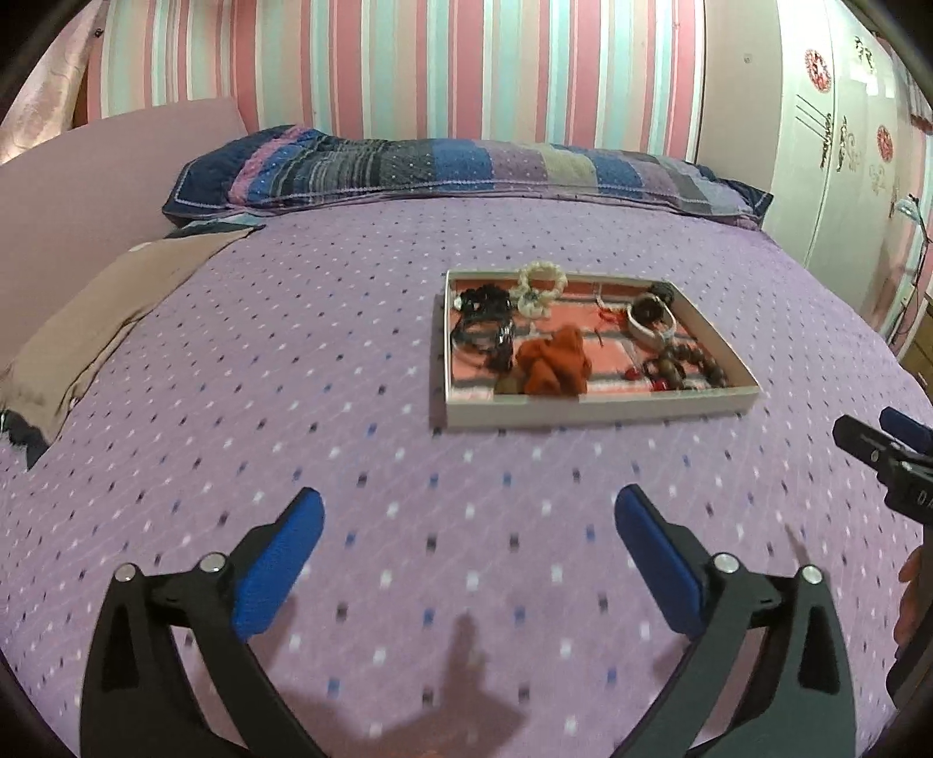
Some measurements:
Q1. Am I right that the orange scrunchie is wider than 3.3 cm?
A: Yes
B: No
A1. A

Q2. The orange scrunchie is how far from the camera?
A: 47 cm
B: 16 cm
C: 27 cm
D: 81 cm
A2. C

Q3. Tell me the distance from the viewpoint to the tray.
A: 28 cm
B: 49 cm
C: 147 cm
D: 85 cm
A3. A

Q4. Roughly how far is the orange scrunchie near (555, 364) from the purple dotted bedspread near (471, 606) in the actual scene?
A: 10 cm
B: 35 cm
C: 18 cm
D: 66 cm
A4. C

